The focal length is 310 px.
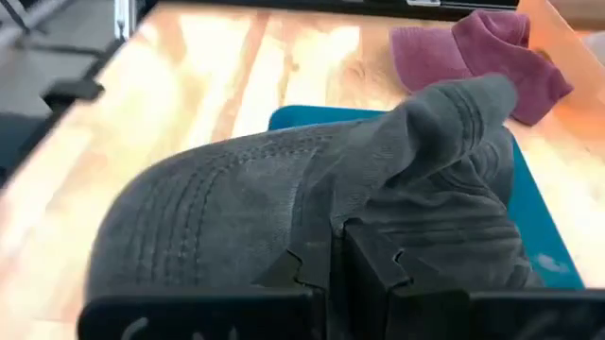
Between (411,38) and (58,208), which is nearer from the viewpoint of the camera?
(58,208)

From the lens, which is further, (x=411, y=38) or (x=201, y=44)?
(x=201, y=44)

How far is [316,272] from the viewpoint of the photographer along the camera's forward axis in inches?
2.51

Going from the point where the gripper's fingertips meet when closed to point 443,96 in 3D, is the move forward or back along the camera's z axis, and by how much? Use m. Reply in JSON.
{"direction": "forward", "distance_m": 0.023}

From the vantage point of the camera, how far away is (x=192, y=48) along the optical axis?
16.18 inches

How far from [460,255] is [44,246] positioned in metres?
0.29

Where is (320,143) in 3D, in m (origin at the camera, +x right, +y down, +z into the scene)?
(0.007, -0.013, 0.138)

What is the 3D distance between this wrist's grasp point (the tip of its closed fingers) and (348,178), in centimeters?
1.8

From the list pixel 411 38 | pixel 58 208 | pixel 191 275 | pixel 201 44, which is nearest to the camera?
pixel 191 275

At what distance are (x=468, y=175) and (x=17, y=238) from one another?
321 mm

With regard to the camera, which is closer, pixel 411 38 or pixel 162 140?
pixel 162 140

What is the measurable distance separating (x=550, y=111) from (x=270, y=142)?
0.36 m

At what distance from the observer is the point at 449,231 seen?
124mm

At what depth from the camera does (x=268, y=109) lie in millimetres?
340

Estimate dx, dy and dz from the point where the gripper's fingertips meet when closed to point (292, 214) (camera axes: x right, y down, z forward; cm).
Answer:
(-1.5, -0.2, 1.2)

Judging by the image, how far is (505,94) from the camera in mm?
143

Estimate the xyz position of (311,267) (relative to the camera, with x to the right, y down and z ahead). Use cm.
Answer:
(0.2, 2.1, 6.5)

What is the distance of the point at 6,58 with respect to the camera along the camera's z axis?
1.67 m

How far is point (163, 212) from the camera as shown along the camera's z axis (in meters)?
0.12

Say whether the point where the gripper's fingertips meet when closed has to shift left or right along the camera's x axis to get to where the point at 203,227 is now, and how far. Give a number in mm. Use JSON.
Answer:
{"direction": "left", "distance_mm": 50}

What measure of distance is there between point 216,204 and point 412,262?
0.08 m

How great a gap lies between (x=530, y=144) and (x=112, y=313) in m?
0.38

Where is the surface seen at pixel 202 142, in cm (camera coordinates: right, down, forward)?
(-10.2, -3.0, 30.8)

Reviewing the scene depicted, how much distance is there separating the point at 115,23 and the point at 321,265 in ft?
1.66

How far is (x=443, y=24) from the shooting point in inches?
18.13

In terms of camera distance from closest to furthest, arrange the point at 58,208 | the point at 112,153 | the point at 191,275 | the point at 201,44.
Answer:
the point at 191,275
the point at 58,208
the point at 112,153
the point at 201,44

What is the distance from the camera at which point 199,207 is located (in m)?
0.12
